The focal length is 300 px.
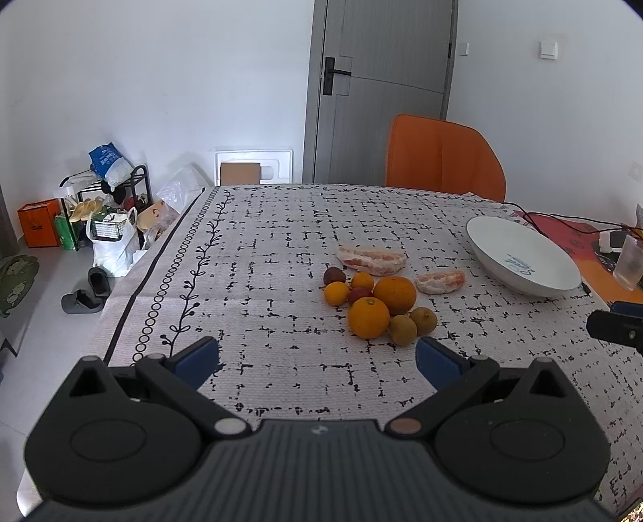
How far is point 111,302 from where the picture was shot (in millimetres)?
262

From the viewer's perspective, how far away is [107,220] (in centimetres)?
130.8

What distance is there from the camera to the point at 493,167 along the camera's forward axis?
32.89 inches

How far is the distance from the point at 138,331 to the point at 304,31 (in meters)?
1.700

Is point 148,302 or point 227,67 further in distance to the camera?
point 227,67

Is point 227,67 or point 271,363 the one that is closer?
point 271,363

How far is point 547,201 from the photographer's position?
2.991 ft

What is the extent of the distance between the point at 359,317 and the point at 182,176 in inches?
61.76

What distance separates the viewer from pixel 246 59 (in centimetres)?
131.7

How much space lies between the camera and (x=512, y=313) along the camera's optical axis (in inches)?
11.72

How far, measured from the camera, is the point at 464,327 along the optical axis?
278 millimetres

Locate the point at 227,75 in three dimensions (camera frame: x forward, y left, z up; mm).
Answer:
(1356, 512, 1073)

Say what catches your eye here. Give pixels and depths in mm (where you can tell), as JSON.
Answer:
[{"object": "glass", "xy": [629, 263]}, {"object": "orange chair", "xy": [444, 163], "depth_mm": 863}, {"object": "empty white bowl", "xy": [523, 263], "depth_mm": 390}, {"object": "rack", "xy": [65, 212], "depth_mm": 1406}]

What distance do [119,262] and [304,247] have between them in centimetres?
146.1

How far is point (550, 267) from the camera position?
1.229 feet

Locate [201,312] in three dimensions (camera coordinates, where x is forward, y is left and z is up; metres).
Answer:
(0.270, 0.113, -0.043)

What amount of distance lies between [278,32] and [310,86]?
38.4cm

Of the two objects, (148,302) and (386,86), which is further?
(386,86)
